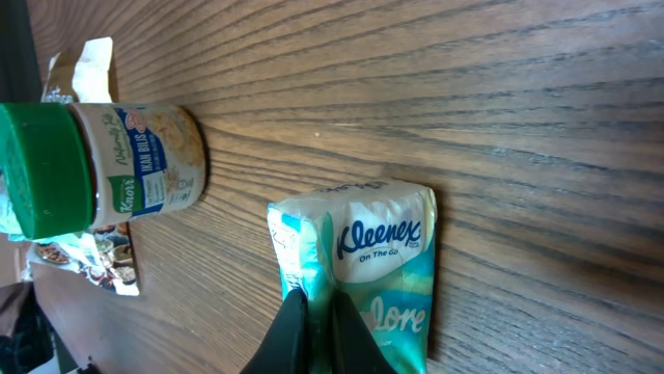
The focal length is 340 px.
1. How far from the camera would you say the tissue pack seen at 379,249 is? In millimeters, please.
Roughly 99 millimeters from the viewpoint.
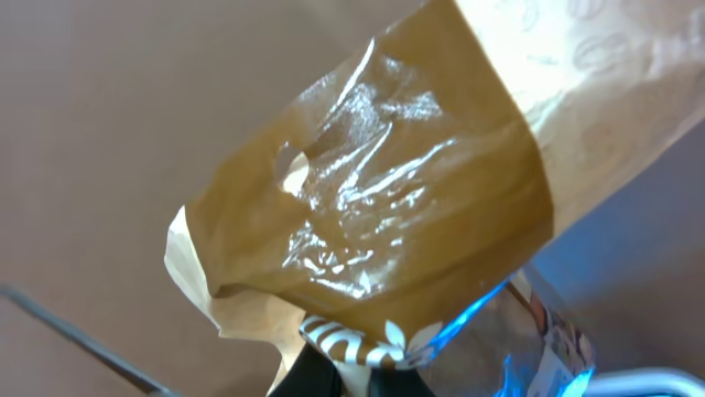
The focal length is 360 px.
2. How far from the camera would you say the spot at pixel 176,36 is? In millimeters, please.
Roughly 200 millimeters from the viewpoint.
